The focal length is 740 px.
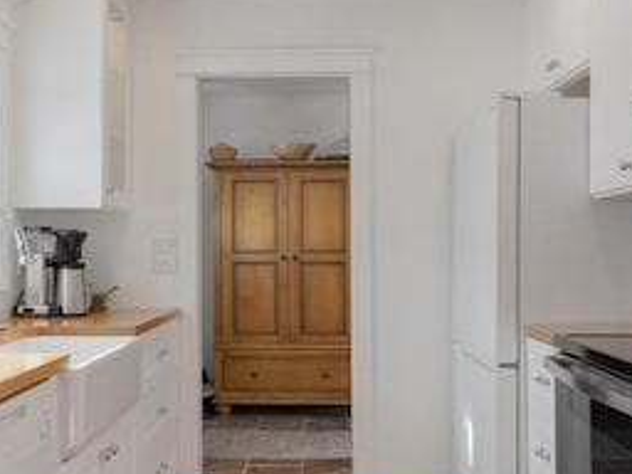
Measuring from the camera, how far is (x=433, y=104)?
11.9ft

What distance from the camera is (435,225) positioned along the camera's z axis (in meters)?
3.58

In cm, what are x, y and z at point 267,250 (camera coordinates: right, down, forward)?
(-34, 10, 515)

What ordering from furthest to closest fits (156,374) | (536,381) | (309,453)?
(309,453) → (156,374) → (536,381)

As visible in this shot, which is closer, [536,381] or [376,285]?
[536,381]

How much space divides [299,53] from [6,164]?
1446 millimetres

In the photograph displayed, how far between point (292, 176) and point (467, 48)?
6.02ft

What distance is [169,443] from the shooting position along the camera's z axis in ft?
11.0

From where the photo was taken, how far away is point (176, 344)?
349 cm

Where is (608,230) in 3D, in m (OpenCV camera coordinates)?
(1.05, -0.02, 2.77)

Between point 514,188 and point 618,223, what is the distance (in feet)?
1.31

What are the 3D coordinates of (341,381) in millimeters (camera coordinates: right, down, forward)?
(168, 1003, 5103)

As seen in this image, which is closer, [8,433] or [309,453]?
[8,433]

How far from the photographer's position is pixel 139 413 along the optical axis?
2.79 metres

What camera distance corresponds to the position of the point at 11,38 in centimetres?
316

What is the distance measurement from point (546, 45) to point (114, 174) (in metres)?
1.94

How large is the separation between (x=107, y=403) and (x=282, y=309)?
9.69 ft

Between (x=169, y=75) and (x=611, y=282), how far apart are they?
219cm

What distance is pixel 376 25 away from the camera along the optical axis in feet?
11.9

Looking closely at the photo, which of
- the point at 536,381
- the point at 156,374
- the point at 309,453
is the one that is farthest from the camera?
the point at 309,453

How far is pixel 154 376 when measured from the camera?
10.1 ft

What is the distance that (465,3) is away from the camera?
364 cm

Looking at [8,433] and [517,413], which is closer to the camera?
[8,433]
